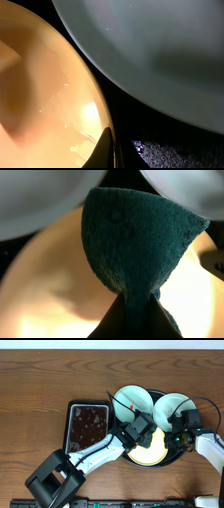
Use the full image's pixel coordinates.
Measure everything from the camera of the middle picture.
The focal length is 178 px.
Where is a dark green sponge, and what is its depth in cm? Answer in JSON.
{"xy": [134, 234], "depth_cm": 8.4}
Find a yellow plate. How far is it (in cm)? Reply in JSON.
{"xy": [42, 294], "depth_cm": 12.4}
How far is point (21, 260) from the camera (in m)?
0.113
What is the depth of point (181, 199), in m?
0.159
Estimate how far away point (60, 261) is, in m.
0.127
